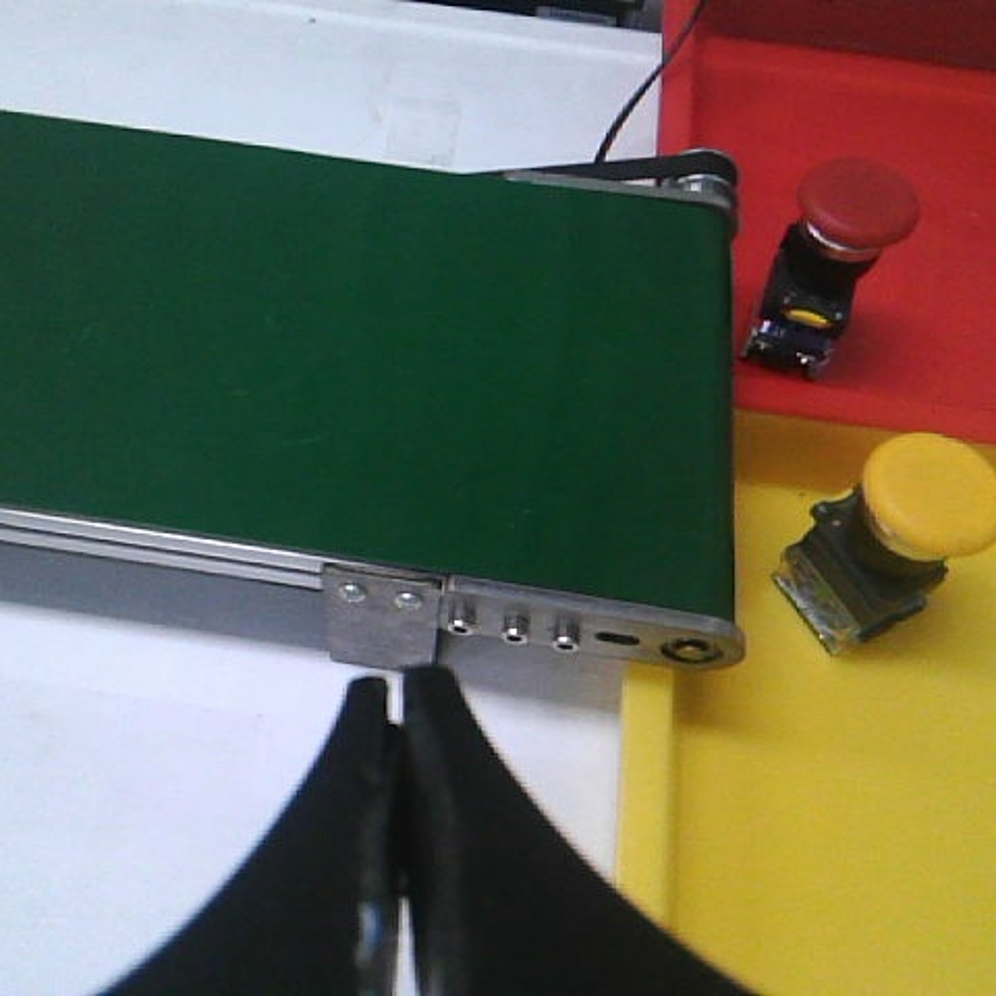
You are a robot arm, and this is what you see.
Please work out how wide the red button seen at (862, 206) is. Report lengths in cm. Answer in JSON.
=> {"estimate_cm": 3.7}
